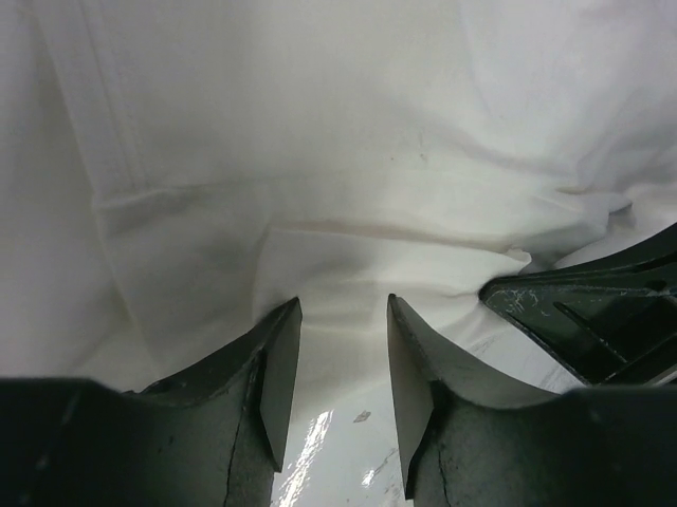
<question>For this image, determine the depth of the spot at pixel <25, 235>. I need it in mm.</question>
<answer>Roughly 100 millimeters from the viewpoint.</answer>
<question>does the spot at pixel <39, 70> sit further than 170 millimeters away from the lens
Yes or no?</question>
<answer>no</answer>
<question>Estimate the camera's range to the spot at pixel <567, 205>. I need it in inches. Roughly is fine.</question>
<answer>It's about 10 inches away.</answer>
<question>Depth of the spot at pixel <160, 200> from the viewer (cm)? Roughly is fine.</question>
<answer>That's 12 centimeters.</answer>
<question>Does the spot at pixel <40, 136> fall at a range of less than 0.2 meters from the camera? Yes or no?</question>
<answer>yes</answer>
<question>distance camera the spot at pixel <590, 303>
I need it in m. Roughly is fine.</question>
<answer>0.22 meters from the camera.</answer>
